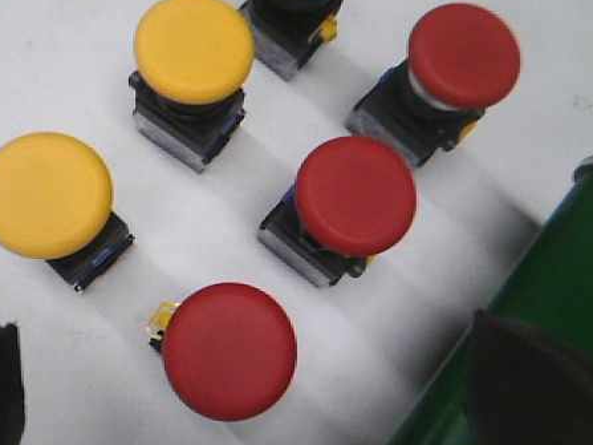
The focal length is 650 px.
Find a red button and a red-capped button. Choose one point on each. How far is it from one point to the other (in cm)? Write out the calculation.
Red button: at (354, 189), depth ≈ 20.2 cm
Red-capped button: at (227, 346), depth ≈ 18.6 cm
Difference in the image plane ≈ 6.0 cm
Depth difference = 20.2 - 18.6 = 1.6 cm
Distance = √(difference in the image plane² + depth difference²) = √(6.0² + 1.6²) = 6.2 cm
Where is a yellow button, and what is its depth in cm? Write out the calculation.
Pixel: (45, 186)
Edges: (45, 133), (45, 258)
Span in pixels = 258 - 133 = 125 px
Real span ≈ 3.7 cm
Distance from the camera = focal length × real span / span in pixels = 650 × 3.7 / 125 = 19.2 cm
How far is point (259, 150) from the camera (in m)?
0.28
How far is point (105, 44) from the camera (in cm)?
28.6
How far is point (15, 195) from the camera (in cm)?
19.0
